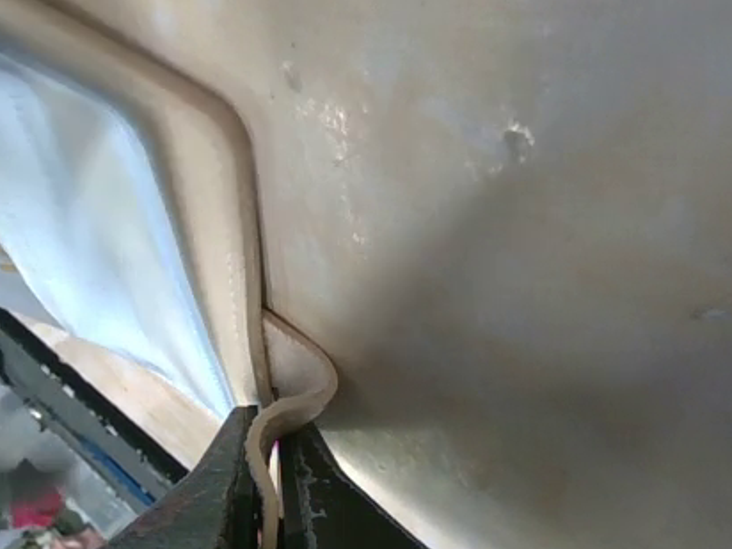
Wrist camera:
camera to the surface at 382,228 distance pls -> 8.7 cm.
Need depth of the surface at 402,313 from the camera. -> 9.6 cm.
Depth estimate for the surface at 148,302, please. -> 14.0 cm.
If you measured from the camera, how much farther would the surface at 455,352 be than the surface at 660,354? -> 2.3 cm.
